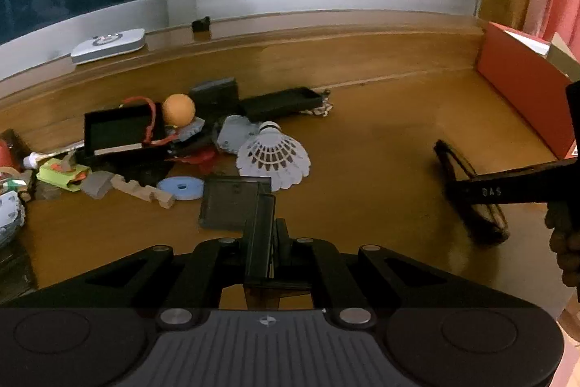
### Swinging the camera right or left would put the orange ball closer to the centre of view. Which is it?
left

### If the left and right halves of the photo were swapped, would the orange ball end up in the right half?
yes

